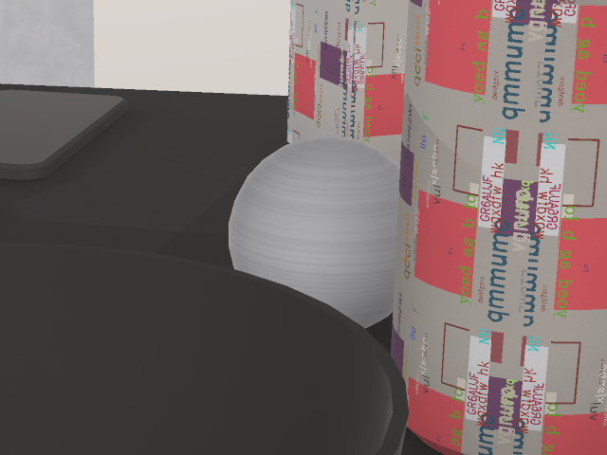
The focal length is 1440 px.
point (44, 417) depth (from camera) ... 0.36 meters
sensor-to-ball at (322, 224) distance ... 0.45 meters
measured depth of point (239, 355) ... 0.34 meters
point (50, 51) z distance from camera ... 4.07 meters
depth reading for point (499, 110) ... 0.36 meters
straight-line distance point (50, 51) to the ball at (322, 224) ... 3.72 meters
